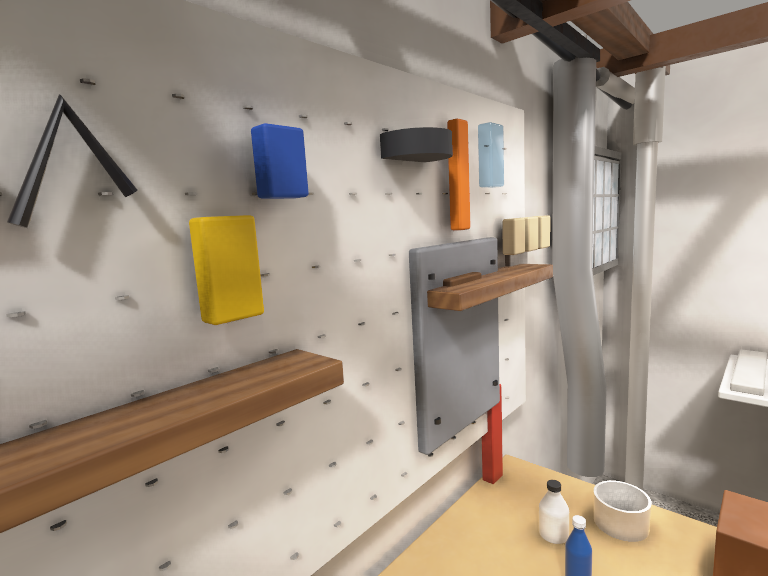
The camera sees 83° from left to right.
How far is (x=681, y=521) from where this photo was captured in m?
1.407

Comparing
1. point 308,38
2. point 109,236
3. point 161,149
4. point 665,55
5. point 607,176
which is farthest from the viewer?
point 607,176

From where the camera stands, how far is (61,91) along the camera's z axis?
611mm

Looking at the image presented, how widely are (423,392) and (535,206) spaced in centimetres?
116.1

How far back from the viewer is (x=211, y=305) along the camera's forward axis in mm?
714

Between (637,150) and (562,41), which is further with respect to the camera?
(637,150)

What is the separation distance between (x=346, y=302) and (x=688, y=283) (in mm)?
2428

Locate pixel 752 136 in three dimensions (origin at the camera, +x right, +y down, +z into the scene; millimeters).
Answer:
(1937, -796, 2272)

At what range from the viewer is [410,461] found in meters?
1.283

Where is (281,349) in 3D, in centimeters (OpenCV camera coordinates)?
(-21.7, 13.0, 91.6)

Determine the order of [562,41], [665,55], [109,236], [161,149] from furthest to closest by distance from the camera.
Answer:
[665,55], [562,41], [161,149], [109,236]

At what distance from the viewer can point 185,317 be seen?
2.497 feet

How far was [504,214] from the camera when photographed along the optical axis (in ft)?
5.313

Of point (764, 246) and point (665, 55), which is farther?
point (764, 246)

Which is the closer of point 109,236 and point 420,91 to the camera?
point 109,236

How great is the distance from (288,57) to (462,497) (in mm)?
1508

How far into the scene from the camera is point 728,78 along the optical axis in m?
2.299

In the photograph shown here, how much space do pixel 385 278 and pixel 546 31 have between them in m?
1.167

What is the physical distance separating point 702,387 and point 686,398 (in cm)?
11.7

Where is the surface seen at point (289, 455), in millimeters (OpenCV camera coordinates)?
(-208, 368, 950)

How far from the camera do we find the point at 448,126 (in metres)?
1.256

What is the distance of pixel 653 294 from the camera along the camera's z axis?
2.693 m

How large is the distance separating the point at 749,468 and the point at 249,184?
10.383ft
